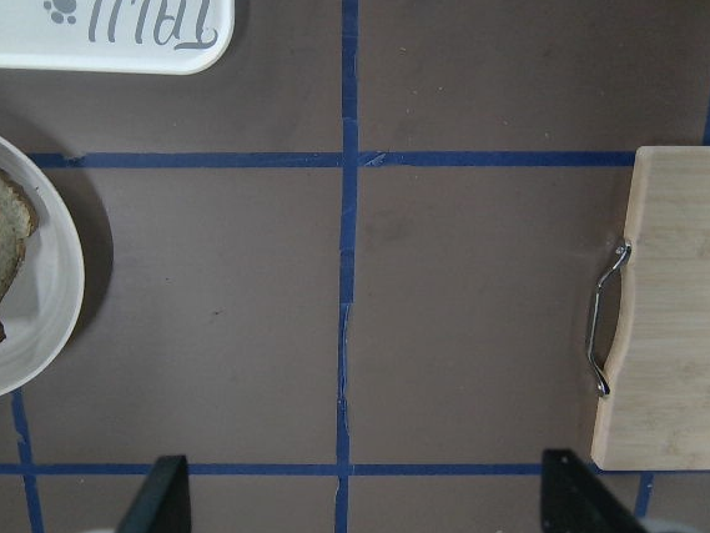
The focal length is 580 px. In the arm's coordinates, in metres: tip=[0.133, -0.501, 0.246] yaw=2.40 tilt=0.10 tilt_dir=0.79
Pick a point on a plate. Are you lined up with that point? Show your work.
Plate: pixel (39, 308)
Going straight down, the gripper lands at: (337, 263)
Offset right in the image ≈ -0.212 m
Offset up in the image ≈ -0.028 m
Image right, in the arm's axes = (cos(yaw), sin(yaw)) = (cos(2.40), sin(2.40)) = (-0.737, 0.675)
Image up, in the arm's axes = (-sin(yaw), cos(yaw)) = (-0.675, -0.737)
Move = offset right × image right + offset up × image up = -0.212 × (-0.737, 0.675) + (-0.028) × (-0.675, -0.737) = (0.175, -0.122) m
Goal = tip + move = (0.133, -0.501) + (0.175, -0.122) = (0.308, -0.623) m
Distance to move = √(0.175² + (-0.122)²) = 0.213 m
Lined up (within 0.02 m)? 0.213 ≥ 0.02, so no
